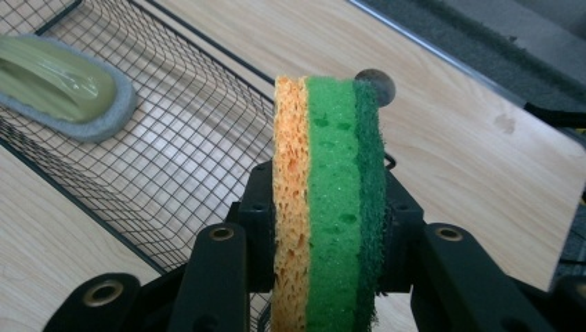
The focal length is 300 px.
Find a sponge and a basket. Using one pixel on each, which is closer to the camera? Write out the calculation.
Sponge: pixel (328, 169), depth ~ 7.4 cm
Basket: pixel (155, 181), depth ~ 28.4 cm
Compare the depths: 7.4 < 28.4
Closer to the camera: sponge
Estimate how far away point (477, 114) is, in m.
0.339
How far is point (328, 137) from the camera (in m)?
0.076
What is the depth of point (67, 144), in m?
0.287
